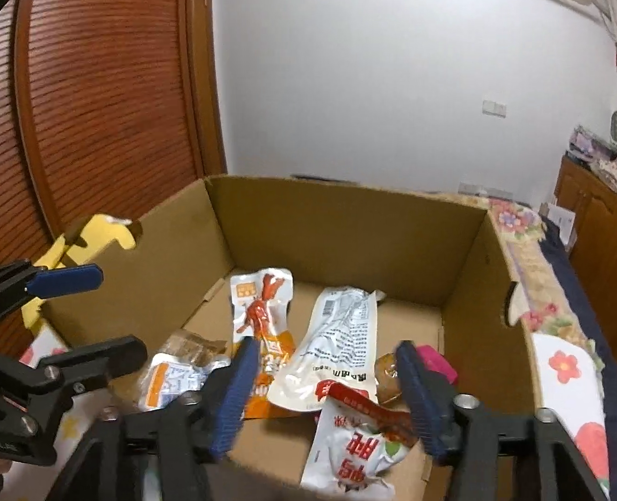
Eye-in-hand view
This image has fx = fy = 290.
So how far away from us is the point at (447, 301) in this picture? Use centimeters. ~27.5 cm.
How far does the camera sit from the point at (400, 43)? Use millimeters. ~1373 mm.
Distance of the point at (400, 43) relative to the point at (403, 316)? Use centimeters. ~179.9 cm.
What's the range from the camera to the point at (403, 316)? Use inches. ~11.1 in.
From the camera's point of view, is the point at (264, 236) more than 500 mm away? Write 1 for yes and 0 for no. 0
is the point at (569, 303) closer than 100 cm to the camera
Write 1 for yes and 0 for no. 1
